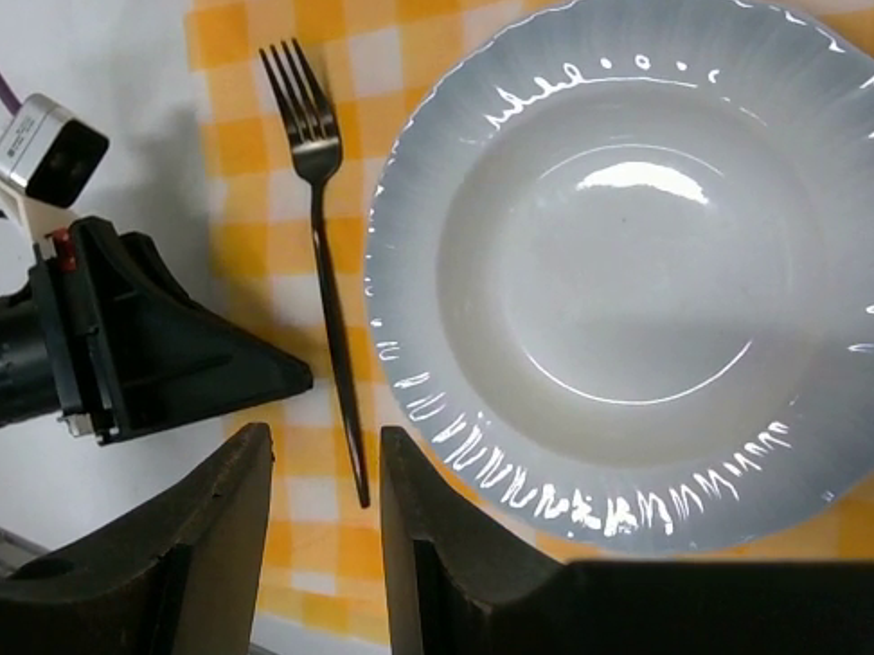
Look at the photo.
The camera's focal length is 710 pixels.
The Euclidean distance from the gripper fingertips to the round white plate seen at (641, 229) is 15 cm.
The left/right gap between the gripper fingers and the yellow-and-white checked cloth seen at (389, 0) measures 2 cm to the right.
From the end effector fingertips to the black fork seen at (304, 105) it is 20 cm.
